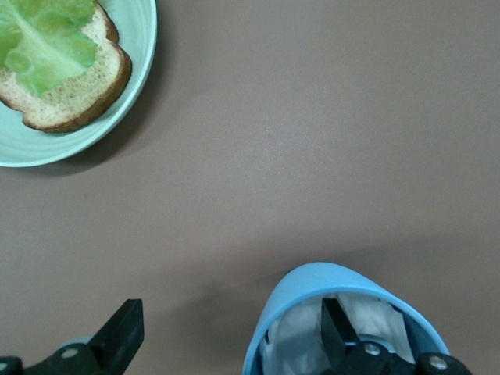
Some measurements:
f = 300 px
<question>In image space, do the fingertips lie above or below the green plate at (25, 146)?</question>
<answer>below</answer>
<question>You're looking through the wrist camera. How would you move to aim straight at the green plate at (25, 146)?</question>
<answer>left 16.3 cm, then up 9.0 cm</answer>
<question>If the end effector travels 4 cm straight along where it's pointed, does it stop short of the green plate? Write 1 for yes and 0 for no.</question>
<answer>1</answer>
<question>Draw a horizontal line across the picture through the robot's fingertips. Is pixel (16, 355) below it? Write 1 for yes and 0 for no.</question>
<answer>1</answer>
